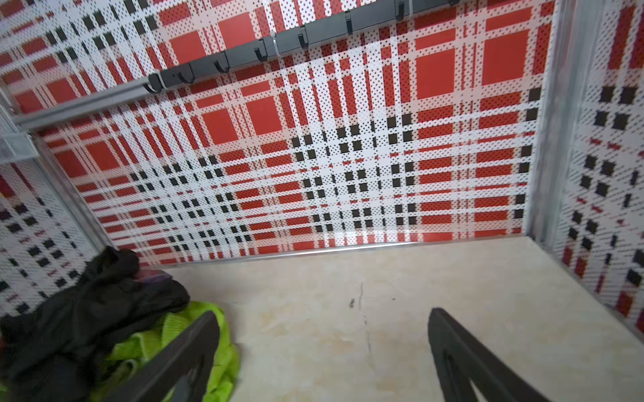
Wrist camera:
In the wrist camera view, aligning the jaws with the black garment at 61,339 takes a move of 32.3 cm to the left and 18.7 cm down.
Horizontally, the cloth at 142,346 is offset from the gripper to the left.
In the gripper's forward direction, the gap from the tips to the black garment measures 11.6 cm.
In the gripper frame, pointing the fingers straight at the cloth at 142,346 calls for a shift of 25.0 cm to the left and 22.7 cm down.
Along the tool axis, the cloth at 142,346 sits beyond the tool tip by 13.1 cm.
